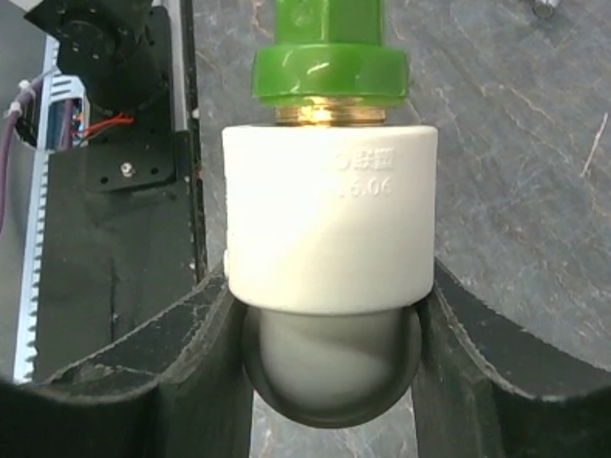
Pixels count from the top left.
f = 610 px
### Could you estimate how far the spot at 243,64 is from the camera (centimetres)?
The spot at 243,64 sits about 53.6 cm away.

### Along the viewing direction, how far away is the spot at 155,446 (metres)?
It's roughly 0.063 m from the lens.

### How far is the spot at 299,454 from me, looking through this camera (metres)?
I'd estimate 0.387 m.

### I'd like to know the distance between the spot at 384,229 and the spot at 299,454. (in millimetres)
About 319 mm.

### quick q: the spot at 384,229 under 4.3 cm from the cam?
No.

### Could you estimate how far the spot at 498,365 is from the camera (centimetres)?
I'd say 7.9 cm.

